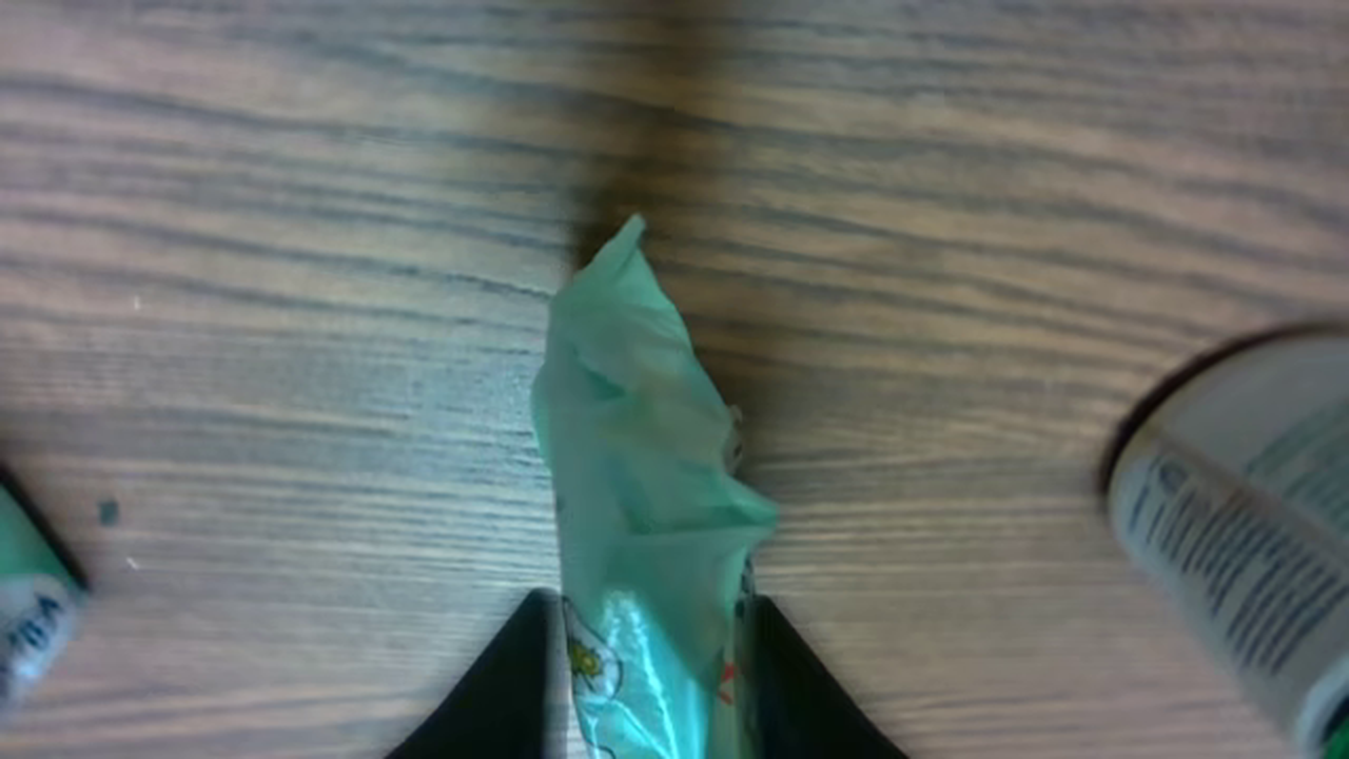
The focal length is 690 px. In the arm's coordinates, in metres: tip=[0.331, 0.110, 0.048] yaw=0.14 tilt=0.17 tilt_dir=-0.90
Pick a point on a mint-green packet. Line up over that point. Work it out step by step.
Mint-green packet: pixel (662, 526)
Spot straight below the gripper: (646, 400)
Gap right in the picture: about -0.001 m
Gap up in the picture: about 0.024 m, after correcting for the viewing angle (in raw pixels, the point is below the landing spot)
Picture right, in the arm's axes = (cos(yaw), sin(yaw)) = (cos(0.14), sin(0.14)) = (0.990, 0.140)
Picture up, in the arm's axes = (-sin(yaw), cos(yaw)) = (-0.140, 0.990)
Move = gap right * picture right + gap up * picture up = -0.001 * (0.990, 0.140) + 0.024 * (-0.140, 0.990) = (-0.004, 0.024) m
Target = tip + move = (0.331, 0.110) + (-0.004, 0.024) = (0.327, 0.134) m
Distance to move = sqrt((-0.004)^2 + 0.024^2) = 0.024 m
Lined up before moving (within 0.02 m)? 0.024 >= 0.02, so no
